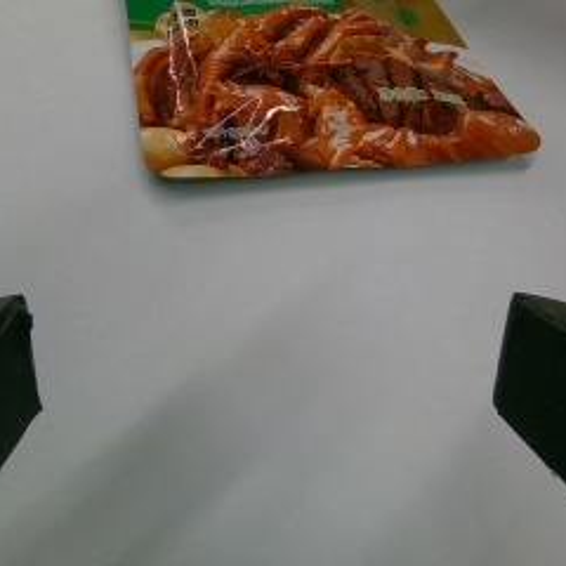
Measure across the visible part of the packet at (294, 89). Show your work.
Physical size ≈ 16.3 cm
Endpoints: (135, 89), (498, 89)
Size in pixels = 498 − 135 = 363 px
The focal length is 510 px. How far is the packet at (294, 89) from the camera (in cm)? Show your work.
Distance from the camera = focal length × physical size / size in pixels = 510 × 16.3 / 363 = 22.9 cm
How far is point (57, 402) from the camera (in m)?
0.150
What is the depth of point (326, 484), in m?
0.144
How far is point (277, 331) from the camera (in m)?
0.168
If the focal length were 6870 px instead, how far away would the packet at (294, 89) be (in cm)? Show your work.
Distance from the camera = focal length × physical size / size in pixels = 6870 × 16.3 / 363 = 308.5 cm
